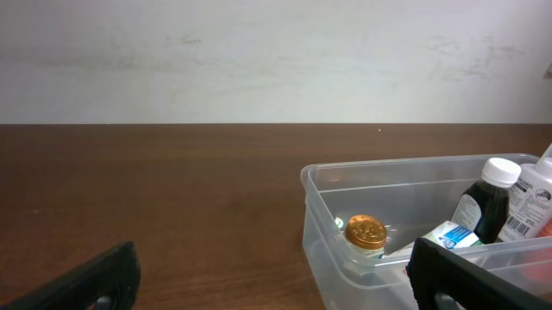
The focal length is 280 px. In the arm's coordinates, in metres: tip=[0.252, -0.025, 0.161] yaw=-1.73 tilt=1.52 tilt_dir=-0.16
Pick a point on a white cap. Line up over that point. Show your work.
White cap: at (501, 173)
Spot straight below the gripper: below the picture
Error right in the picture ≈ 0.243 m
Error up in the picture ≈ 0.181 m
Picture right, in the arm's axes = (cos(yaw), sin(yaw)) = (cos(-1.73), sin(-1.73)) = (-0.159, -0.987)
Picture up, in the arm's axes = (-sin(yaw), cos(yaw)) = (0.987, -0.159)
Move = error right × picture right + error up × picture up = 0.243 × (-0.159, -0.987) + 0.181 × (0.987, -0.159) = (0.140, -0.269) m
New position = tip + move = (0.252, -0.025) + (0.140, -0.269) = (0.392, -0.294) m
Length of the move = √(0.140² + (-0.269)²) = 0.303 m
Already lined up (within 0.02 m)? 0.303 ≥ 0.02, so no
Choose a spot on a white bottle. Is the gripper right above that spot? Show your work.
White bottle: at (530, 216)
Spot straight below the gripper: below the picture
Error right in the picture ≈ 0.300 m
Error up in the picture ≈ 0.178 m
Picture right, in the arm's axes = (cos(yaw), sin(yaw)) = (cos(-1.73), sin(-1.73)) = (-0.159, -0.987)
Picture up, in the arm's axes = (-sin(yaw), cos(yaw)) = (0.987, -0.159)
Move = error right × picture right + error up × picture up = 0.300 × (-0.159, -0.987) + 0.178 × (0.987, -0.159) = (0.128, -0.324) m
New position = tip + move = (0.252, -0.025) + (0.128, -0.324) = (0.380, -0.349) m
Length of the move = √(0.128² + (-0.324)²) = 0.348 m
Lined up (within 0.02 m)? 0.348 ≥ 0.02, so no
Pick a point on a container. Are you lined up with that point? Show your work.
Container: at (405, 190)
Spot straight below the gripper: below the picture
Error right in the picture ≈ 0.168 m
Error up in the picture ≈ 0.213 m
Picture right, in the arm's axes = (cos(yaw), sin(yaw)) = (cos(-1.73), sin(-1.73)) = (-0.159, -0.987)
Picture up, in the arm's axes = (-sin(yaw), cos(yaw)) = (0.987, -0.159)
Move = error right × picture right + error up × picture up = 0.168 × (-0.159, -0.987) + 0.213 × (0.987, -0.159) = (0.184, -0.200) m
New position = tip + move = (0.252, -0.025) + (0.184, -0.200) = (0.436, -0.225) m
Length of the move = √(0.184² + (-0.200)²) = 0.272 m
Lined up (within 0.02 m)? 0.272 ≥ 0.02, so no
